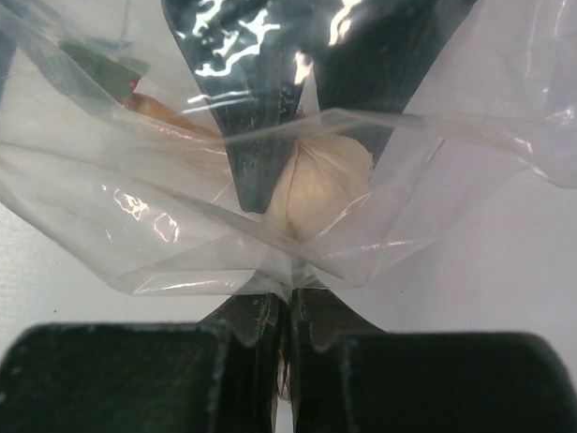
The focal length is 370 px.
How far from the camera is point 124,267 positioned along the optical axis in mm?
224

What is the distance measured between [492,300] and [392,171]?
0.150 m

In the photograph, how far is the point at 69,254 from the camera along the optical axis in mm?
215

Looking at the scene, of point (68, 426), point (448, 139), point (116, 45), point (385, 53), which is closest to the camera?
point (68, 426)

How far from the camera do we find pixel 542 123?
0.375 m

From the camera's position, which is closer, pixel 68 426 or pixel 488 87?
pixel 68 426

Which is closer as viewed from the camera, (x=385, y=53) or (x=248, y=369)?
(x=248, y=369)

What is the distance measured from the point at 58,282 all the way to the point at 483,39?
0.417m

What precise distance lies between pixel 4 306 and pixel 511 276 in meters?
0.389

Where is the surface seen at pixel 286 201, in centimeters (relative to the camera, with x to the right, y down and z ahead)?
(-0.1, -0.5, 12.4)

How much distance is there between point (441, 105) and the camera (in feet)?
1.080

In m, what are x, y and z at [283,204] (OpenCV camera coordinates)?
(-0.002, -0.004, 0.124)

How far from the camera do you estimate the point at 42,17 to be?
22.6cm

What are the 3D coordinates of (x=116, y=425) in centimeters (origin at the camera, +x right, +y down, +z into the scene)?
(-1.4, 1.6, 2.9)

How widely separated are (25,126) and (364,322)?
232 millimetres

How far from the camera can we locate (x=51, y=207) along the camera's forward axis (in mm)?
216

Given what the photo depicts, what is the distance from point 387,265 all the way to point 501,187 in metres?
0.151

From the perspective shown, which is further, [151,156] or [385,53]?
[151,156]

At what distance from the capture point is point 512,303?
1.091 feet

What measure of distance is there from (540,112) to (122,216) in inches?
16.06

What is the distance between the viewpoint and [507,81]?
36.3 cm

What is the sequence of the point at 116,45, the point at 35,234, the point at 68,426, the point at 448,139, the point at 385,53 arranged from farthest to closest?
1. the point at 448,139
2. the point at 116,45
3. the point at 35,234
4. the point at 385,53
5. the point at 68,426

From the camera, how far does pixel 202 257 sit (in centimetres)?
23.1
